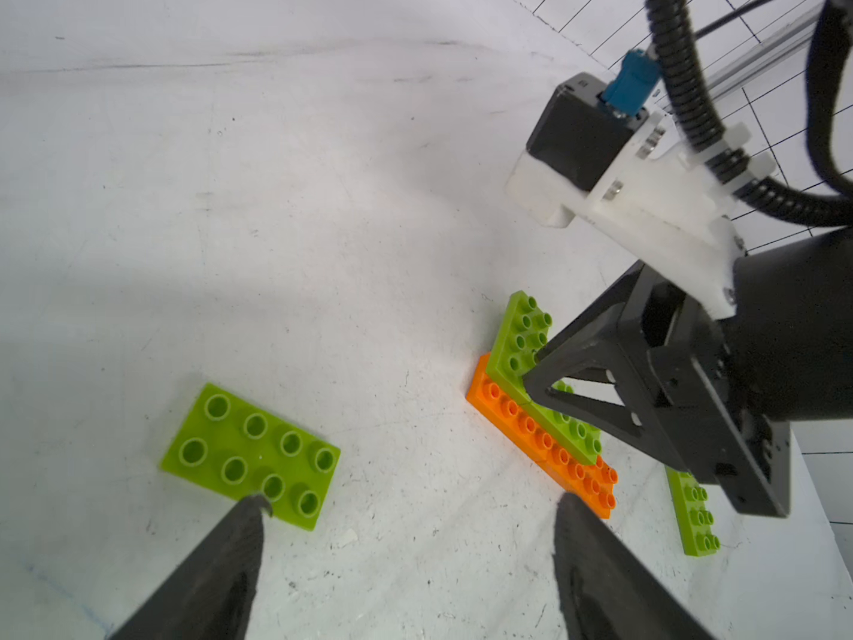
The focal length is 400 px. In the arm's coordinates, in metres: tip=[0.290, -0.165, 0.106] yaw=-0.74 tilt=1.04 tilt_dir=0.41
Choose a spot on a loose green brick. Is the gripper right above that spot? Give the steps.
Loose green brick: pixel (251, 456)
Where the gripper would land: (273, 500)
Error right in the image ≈ -0.009 m
Error up in the image ≈ 0.015 m
Image right, in the arm's axes = (cos(yaw), sin(yaw)) = (cos(-0.74), sin(-0.74)) = (0.738, -0.674)
Image up, in the arm's axes = (-sin(yaw), cos(yaw)) = (0.674, 0.738)
Move = error right × image right + error up × image up = -0.009 × (0.738, -0.674) + 0.015 × (0.674, 0.738) = (0.003, 0.017) m
New position = tip + move = (0.290, -0.165) + (0.003, 0.017) = (0.293, -0.148) m
Distance to move = √(0.003² + 0.017²) = 0.017 m
Lined up (within 0.02 m)? 0.017 < 0.02, so yes
